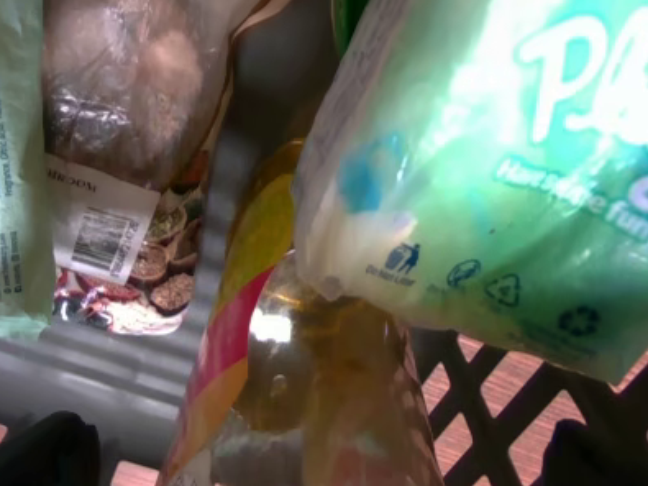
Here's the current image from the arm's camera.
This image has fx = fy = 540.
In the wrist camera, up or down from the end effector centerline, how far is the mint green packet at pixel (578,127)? 6 cm up
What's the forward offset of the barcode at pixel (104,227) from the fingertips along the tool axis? approximately 7 cm
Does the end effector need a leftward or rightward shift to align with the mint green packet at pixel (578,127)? right
